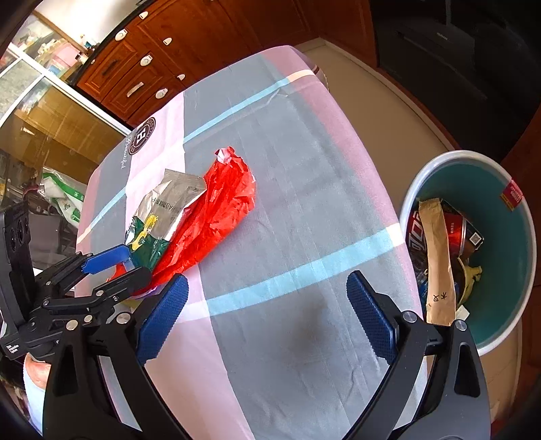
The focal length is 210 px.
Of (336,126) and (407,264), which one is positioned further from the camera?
(336,126)

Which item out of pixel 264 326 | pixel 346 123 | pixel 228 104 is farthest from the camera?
pixel 228 104

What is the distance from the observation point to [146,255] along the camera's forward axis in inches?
6.80

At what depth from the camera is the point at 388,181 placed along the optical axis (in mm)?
596

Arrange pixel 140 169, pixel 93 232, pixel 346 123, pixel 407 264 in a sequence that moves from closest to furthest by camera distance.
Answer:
pixel 407 264 < pixel 346 123 < pixel 140 169 < pixel 93 232

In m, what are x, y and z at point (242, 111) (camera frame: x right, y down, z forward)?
(-0.030, -0.127, 0.224)

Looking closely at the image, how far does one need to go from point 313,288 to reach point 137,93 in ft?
4.125

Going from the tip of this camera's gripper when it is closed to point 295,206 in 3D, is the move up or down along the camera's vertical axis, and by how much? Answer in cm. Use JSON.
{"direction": "up", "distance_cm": 4.5}

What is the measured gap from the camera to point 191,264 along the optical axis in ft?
0.556

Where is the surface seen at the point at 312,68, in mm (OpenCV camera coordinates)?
(91, -303, 335)

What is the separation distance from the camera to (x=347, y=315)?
124 mm

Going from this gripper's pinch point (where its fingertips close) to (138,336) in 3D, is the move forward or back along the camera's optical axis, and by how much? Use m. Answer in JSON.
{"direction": "back", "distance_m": 0.071}

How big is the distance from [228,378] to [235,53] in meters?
1.253

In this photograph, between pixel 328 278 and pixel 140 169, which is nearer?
pixel 328 278

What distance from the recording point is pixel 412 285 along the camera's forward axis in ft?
0.369

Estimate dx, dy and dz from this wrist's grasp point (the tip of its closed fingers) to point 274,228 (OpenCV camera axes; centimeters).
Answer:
(0.4, -2.8, 3.6)

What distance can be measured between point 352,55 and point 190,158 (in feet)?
3.294

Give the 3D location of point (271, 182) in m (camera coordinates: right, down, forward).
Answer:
(0.003, -0.031, 0.179)

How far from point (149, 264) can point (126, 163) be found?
255mm

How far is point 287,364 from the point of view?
0.127m

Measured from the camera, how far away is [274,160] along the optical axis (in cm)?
18.4

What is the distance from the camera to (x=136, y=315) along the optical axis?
0.068 metres

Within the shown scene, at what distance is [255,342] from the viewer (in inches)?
5.60

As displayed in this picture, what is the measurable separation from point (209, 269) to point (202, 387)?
0.121 meters

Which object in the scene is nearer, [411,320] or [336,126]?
[411,320]

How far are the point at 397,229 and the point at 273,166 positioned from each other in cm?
11.8

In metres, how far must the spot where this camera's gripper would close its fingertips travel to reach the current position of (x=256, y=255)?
0.037
